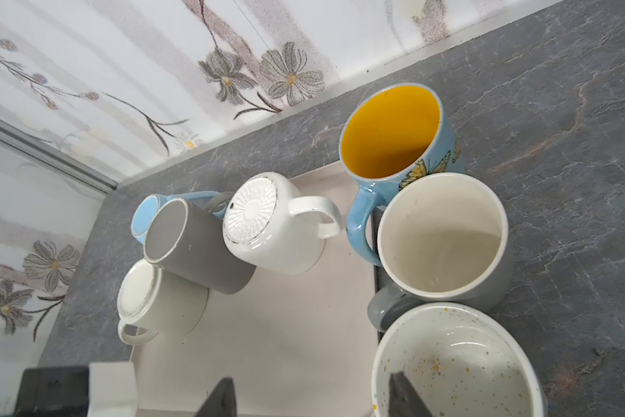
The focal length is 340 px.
(1) Sweeping the gripper from the image's right edge toward its left edge, which object does it meet first, the white mug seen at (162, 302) or the blue handle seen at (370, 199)?
Solution: the blue handle
(2) If the photo is trimmed a little at a time from the bottom, which of the blue handle or the white mug gets cut off first?
Solution: the white mug
(3) After turning the picture upside down, would the blue handle end up nearer the top edge than the white mug?
Solution: no
(4) Does the white mug fail to be nearer the camera than the blue handle?
Solution: yes
(5) For a person facing the camera, which one is on their right, the blue handle or the white mug?
Solution: the white mug
(6) In 'the blue handle is ___ the camera than the white mug', which phrase, closer to or farther from, would make the sentence wrong?
Solution: farther from
